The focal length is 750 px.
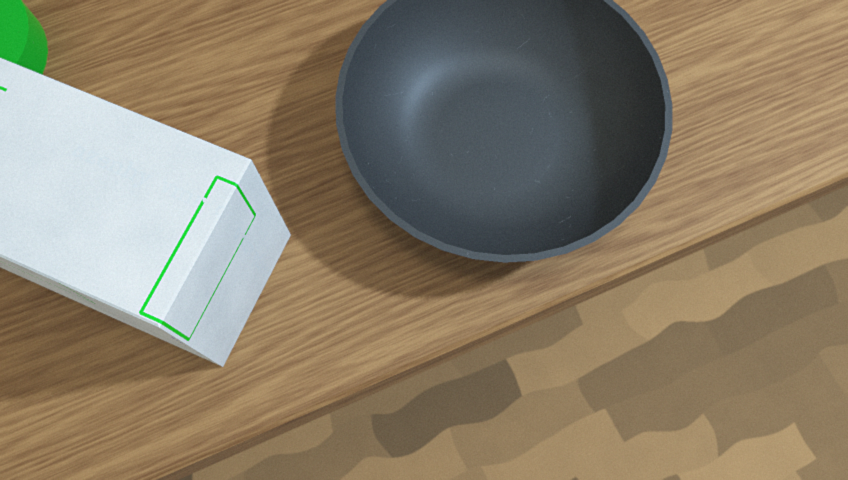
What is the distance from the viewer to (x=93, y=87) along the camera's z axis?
360 mm

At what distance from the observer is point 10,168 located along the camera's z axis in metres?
0.26

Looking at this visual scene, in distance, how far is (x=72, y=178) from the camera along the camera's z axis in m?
0.26

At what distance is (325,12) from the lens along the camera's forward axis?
374 millimetres

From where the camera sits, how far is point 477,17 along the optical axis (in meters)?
0.35

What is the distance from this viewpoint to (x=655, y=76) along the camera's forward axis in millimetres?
321

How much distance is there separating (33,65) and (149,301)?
0.584 feet

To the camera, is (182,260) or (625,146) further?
(625,146)

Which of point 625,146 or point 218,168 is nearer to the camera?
point 218,168

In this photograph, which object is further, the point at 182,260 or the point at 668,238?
the point at 668,238

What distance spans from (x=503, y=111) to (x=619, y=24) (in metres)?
0.06

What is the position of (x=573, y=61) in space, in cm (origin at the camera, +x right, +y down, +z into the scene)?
(6.9, -8.3, 35.0)

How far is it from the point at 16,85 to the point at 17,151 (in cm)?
2.6

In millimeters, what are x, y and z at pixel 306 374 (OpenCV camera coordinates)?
(-49, 57, 317)

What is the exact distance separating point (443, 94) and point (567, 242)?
0.325 feet

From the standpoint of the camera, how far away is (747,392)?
104.3cm

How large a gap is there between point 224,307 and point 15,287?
108 mm

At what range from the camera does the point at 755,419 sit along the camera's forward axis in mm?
1032

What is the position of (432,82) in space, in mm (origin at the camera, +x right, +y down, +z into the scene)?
(4, -74, 355)

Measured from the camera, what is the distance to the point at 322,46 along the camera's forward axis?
0.37m

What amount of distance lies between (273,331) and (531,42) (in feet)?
0.58
